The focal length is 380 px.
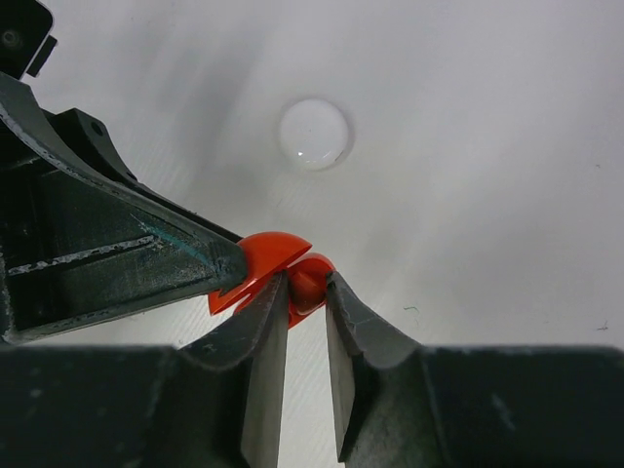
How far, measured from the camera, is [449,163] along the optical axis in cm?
26.7

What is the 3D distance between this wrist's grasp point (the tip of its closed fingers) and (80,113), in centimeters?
13.3

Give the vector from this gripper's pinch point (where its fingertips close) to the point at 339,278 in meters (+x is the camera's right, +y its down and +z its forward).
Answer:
(0.012, -0.002, -0.016)

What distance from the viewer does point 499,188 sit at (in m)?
0.26

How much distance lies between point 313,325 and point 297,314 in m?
0.14

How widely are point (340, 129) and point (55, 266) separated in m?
0.19

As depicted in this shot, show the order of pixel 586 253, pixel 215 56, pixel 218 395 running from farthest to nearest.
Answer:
pixel 215 56 → pixel 586 253 → pixel 218 395

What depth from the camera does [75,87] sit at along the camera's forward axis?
0.31 meters

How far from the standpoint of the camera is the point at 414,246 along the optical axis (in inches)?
10.63

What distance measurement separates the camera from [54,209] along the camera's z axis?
0.452ft

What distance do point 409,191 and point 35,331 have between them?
0.743 feet

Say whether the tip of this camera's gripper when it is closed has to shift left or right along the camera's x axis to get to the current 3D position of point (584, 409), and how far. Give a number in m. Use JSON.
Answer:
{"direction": "right", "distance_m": 0.025}

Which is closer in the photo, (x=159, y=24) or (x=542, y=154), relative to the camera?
(x=542, y=154)

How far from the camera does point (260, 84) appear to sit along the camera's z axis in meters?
0.29

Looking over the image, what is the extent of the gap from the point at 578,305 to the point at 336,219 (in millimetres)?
173

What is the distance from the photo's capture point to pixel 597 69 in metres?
0.25

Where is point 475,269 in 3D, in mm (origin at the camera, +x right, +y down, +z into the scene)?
(113, 24, 263)

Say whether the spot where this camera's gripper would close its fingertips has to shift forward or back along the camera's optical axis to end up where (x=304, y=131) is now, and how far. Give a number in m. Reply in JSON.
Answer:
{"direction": "forward", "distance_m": 0.115}

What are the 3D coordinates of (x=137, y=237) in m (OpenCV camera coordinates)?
(-0.062, 0.001, 0.135)

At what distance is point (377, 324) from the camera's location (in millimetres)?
92

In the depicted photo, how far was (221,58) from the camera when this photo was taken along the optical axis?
0.29 metres

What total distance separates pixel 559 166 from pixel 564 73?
0.06 metres

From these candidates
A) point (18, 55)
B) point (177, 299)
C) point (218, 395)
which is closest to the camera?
point (218, 395)

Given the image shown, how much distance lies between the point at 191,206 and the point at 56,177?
6.20 inches

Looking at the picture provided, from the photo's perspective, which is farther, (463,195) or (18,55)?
(463,195)

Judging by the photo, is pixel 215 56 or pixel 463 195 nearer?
pixel 463 195

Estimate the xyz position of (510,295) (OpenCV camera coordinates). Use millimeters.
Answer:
(136, 42, 260)
